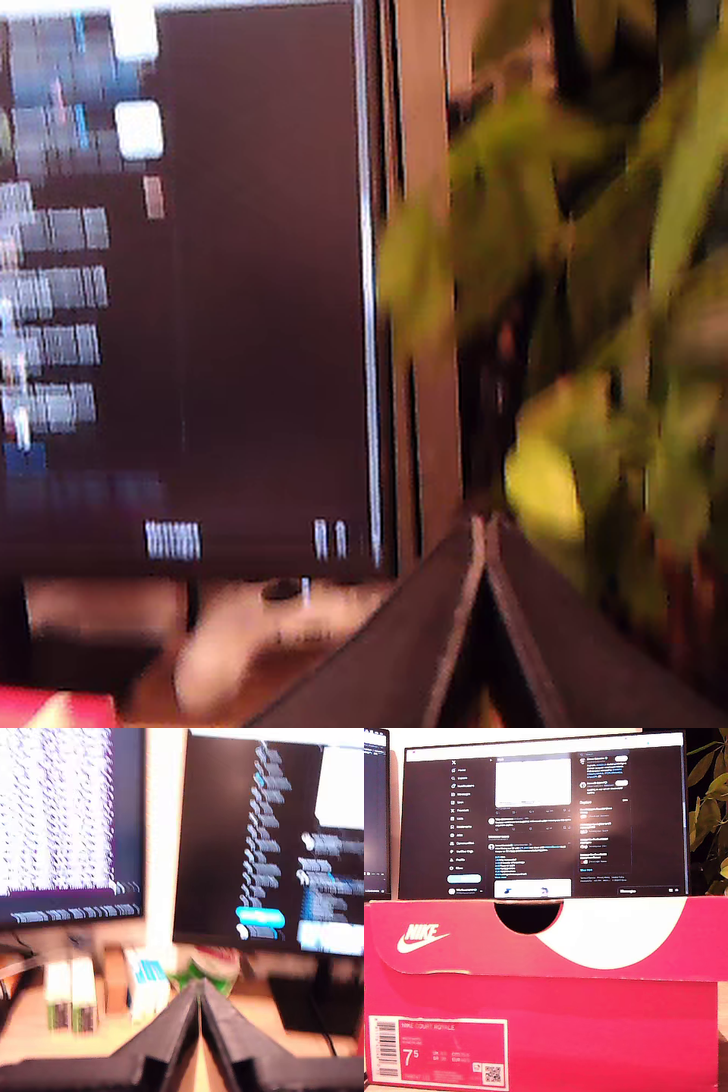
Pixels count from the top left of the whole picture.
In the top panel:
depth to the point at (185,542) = 508 mm
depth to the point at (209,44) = 476 mm
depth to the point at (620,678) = 86 mm
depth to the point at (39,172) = 502 mm
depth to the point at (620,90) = 557 mm
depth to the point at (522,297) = 557 mm
